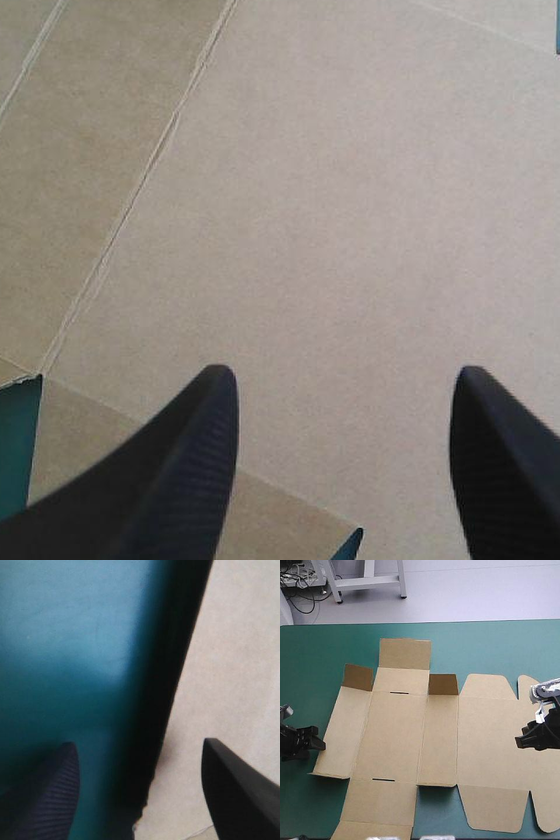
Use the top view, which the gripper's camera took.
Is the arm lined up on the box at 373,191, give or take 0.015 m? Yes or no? no
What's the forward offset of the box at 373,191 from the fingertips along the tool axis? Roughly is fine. The box at 373,191: 0.23 m.
